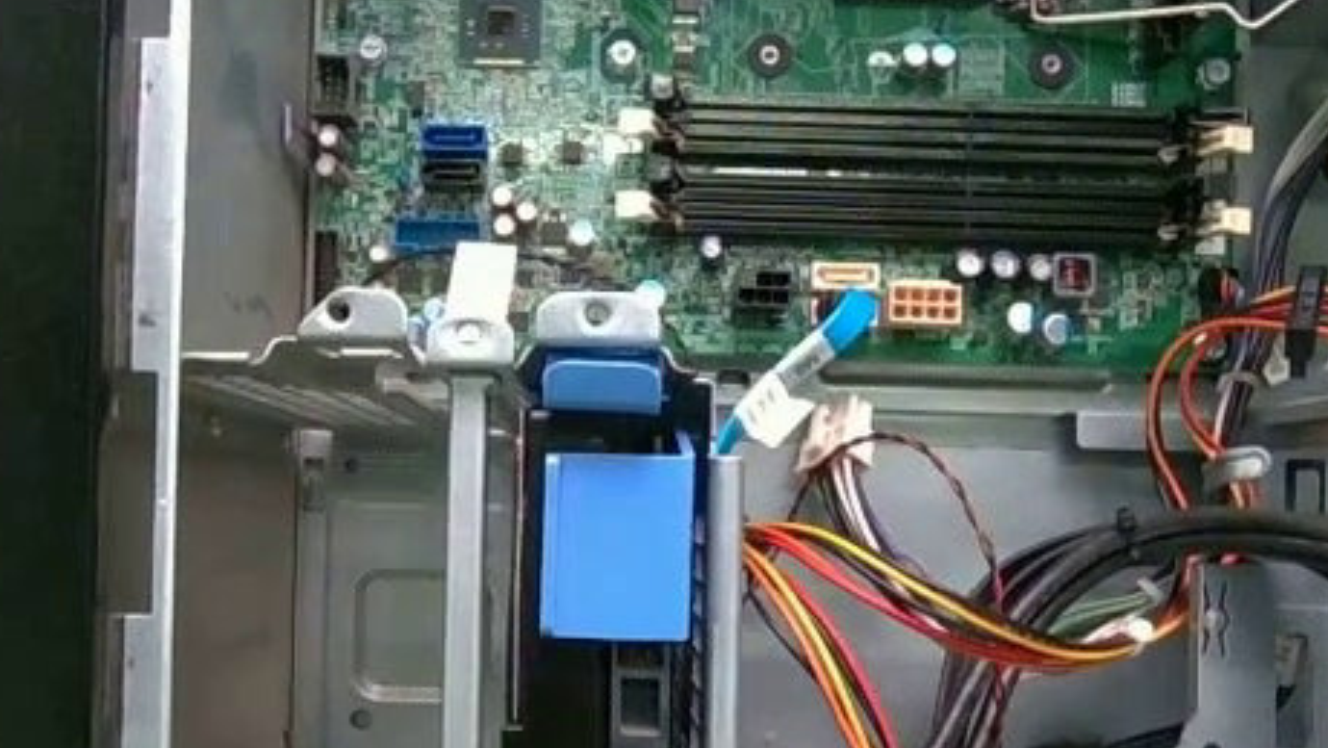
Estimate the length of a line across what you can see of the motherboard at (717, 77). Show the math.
Actual size ≈ 24.0 cm
Endpoints: (316, 77), (1231, 77)
Size in the image = 1231 - 316 = 915 px
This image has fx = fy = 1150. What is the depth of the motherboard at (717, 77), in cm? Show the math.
Depth = focal length * actual size / size in the image = 1150 * 24.0 / 915 = 30.2 cm
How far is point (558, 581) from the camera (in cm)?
15.9
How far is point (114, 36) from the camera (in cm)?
14.7
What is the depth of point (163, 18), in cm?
15.1
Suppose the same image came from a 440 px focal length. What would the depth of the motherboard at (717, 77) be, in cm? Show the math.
Depth = focal length * actual size / size in the image = 440 * 24.0 / 915 = 11.5 cm
